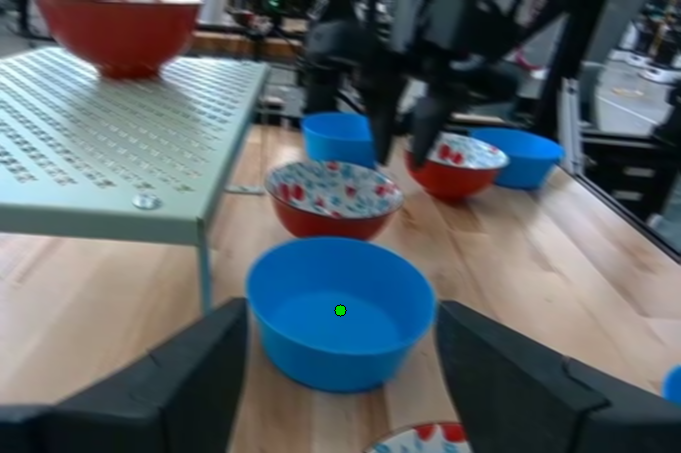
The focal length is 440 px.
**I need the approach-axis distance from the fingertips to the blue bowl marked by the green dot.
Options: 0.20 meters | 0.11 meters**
0.20 meters

